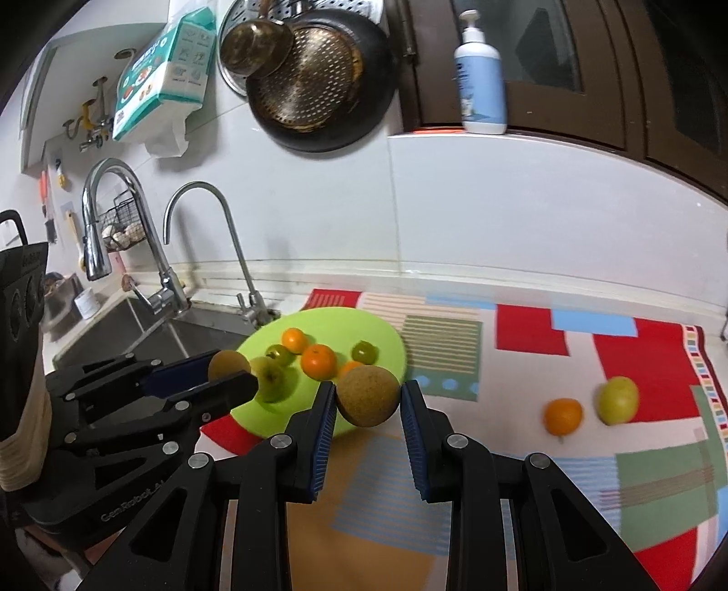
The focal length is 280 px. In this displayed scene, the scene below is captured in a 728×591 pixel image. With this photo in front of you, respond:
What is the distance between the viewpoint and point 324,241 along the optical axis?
43.9 cm

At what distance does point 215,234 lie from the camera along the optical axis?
0.508 metres

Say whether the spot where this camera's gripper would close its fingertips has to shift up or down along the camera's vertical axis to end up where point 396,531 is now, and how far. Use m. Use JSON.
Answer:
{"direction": "down", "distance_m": 0.131}

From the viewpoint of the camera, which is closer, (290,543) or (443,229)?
(290,543)

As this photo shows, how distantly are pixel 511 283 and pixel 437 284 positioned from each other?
0.362 ft

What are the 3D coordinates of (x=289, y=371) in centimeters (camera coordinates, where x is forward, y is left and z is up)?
(32.6, 9.6, -7.1)

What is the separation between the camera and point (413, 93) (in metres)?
0.315

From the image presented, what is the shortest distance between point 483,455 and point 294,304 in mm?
436

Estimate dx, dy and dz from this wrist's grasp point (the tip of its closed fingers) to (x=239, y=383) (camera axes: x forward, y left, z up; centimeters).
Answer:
(0.7, 7.1, -0.2)

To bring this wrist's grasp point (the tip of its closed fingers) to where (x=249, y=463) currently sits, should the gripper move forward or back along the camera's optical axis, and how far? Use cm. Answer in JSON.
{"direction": "back", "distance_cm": 6.3}

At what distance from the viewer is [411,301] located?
1.339ft

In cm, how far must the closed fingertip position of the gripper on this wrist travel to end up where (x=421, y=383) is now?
17.9

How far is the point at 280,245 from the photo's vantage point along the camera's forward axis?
47.2 centimetres

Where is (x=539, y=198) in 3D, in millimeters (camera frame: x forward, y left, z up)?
(290, -220, 147)

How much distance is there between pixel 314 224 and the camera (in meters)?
0.426

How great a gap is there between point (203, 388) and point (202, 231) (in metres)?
0.534

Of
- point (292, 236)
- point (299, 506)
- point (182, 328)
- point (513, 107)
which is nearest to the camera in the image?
point (299, 506)

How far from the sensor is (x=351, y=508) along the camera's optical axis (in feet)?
0.612

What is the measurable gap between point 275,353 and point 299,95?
1.082 ft

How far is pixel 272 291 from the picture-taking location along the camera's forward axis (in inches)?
20.19

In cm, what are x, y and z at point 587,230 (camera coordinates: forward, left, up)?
(28.3, -29.7, 11.2)

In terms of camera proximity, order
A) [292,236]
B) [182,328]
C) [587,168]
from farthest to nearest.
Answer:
1. [182,328]
2. [292,236]
3. [587,168]

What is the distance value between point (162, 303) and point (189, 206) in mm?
219

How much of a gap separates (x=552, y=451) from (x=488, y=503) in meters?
0.217

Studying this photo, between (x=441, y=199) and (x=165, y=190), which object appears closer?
(x=441, y=199)

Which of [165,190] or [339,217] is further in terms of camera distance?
[165,190]

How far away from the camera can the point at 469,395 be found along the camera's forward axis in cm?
27.1
